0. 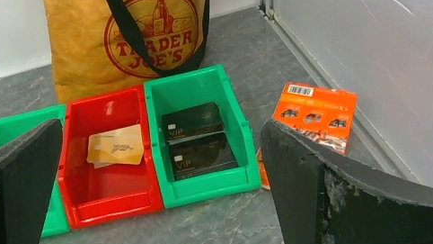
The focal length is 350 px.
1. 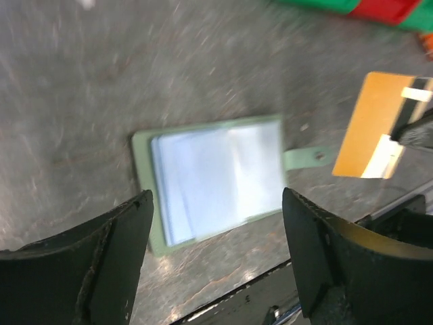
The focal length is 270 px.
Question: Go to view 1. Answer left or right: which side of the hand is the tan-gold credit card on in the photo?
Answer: Right.

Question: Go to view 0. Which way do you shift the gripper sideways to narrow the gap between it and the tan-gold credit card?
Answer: Left.

